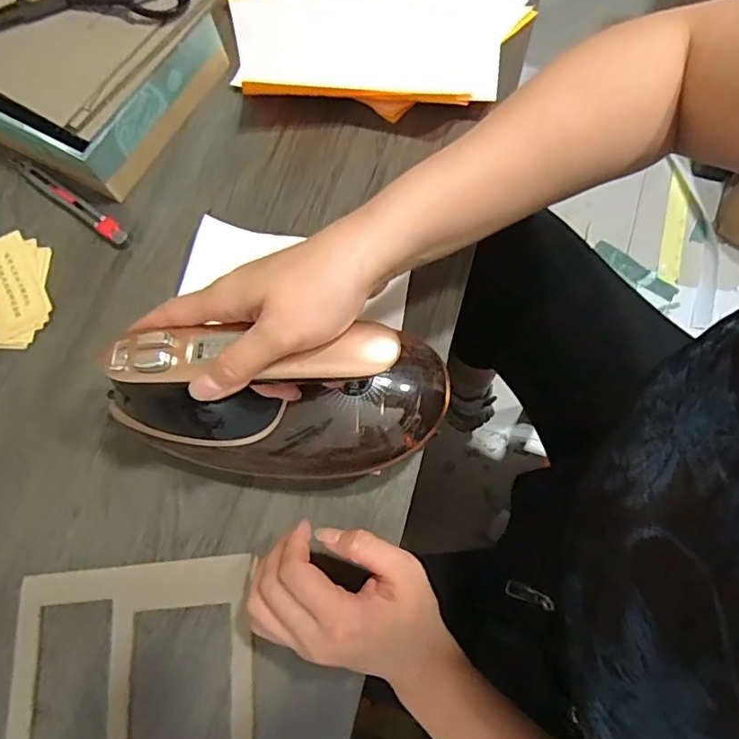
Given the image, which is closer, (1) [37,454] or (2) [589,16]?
(1) [37,454]

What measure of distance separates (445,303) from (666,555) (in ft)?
0.857

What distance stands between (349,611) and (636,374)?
373mm

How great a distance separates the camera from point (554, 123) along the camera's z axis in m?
0.309

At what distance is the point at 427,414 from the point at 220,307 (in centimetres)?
15.9

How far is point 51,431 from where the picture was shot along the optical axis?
0.460m

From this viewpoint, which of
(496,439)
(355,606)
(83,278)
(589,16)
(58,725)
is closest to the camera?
(355,606)

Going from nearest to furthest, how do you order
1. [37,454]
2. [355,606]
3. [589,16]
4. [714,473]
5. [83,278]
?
[714,473], [355,606], [37,454], [83,278], [589,16]

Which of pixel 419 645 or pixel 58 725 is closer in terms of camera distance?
pixel 419 645

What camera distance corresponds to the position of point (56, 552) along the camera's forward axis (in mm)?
425

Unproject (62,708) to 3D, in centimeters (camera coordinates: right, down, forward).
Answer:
(-21.0, 23.4, 38.6)

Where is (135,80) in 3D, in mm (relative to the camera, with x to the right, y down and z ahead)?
(-196, -244, 493)

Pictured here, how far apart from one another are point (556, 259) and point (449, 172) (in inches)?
11.13

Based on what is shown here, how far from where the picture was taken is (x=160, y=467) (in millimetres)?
441

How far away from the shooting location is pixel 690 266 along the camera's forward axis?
120.0 cm

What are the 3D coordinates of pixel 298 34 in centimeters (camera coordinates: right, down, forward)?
(-7.3, -35.5, 60.8)

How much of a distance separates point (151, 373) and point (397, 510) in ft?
0.655

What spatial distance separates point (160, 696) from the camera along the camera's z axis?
0.380 m

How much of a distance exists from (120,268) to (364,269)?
0.303m

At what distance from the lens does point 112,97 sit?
1.589ft

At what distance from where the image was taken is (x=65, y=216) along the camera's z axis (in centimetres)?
52.1

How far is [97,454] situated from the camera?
17.71 inches

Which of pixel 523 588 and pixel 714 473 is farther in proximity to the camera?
pixel 523 588
